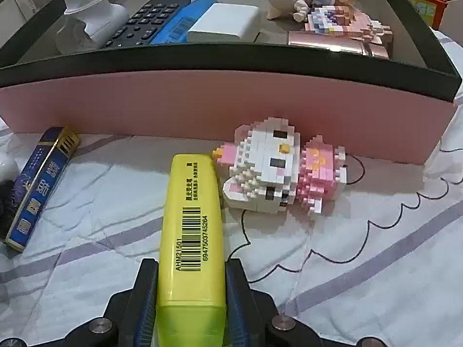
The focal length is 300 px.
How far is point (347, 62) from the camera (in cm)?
10.0
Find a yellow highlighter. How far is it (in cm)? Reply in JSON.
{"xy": [190, 293], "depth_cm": 10.1}
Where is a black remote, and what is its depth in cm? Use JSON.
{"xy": [158, 11], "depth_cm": 21.6}
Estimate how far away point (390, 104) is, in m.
0.11
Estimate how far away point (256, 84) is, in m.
0.12
